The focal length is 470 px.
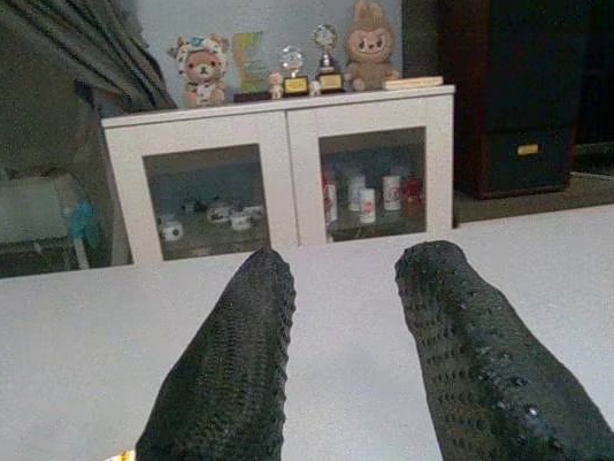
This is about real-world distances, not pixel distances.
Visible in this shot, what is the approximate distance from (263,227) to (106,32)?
619 millimetres

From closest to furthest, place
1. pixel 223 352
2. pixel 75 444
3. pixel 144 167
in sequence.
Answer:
pixel 223 352 → pixel 75 444 → pixel 144 167

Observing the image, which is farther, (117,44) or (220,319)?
(117,44)

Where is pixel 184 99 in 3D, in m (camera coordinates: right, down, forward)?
(-0.309, -0.331, 1.185)

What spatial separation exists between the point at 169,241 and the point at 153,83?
1.489 ft

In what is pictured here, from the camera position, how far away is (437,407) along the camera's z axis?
0.08 m

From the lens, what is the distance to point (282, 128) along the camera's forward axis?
980 millimetres

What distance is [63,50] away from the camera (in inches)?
45.15

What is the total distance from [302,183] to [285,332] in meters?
0.94

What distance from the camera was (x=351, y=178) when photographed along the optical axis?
3.524 feet

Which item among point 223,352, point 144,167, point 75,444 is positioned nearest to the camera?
point 223,352

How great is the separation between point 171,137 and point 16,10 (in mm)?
554

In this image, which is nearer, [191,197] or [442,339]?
[442,339]

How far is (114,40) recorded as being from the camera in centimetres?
114.9

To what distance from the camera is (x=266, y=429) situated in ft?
0.20

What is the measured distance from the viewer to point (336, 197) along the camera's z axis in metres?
1.10

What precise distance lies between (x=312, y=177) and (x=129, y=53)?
0.58 m

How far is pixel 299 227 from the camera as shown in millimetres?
1041

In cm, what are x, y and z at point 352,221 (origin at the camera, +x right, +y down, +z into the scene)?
(10.6, -2.2, 109.8)

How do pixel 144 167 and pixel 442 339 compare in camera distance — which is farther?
pixel 144 167

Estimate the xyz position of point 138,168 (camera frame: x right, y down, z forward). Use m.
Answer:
(-0.344, -0.127, 0.960)

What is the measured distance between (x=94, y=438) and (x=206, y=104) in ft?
3.22

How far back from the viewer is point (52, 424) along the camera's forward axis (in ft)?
1.08
